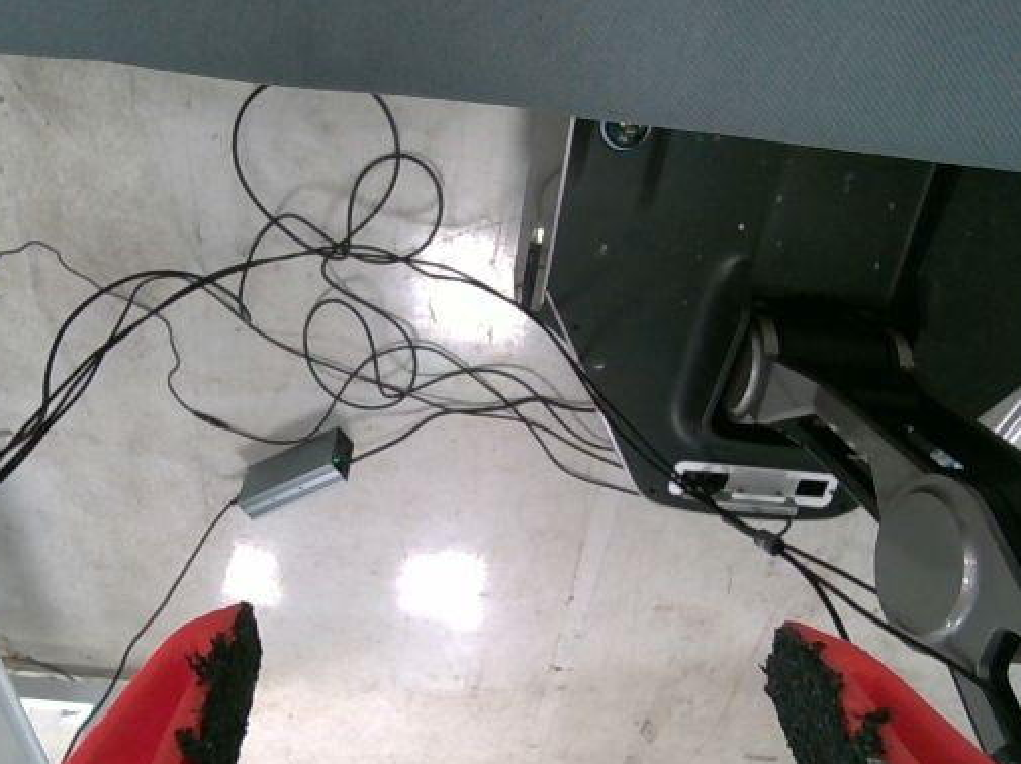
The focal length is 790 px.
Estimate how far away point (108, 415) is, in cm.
139.1
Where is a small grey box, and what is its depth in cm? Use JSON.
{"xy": [314, 463], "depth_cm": 133.2}
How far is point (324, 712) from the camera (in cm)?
199.8
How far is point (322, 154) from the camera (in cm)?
107.7
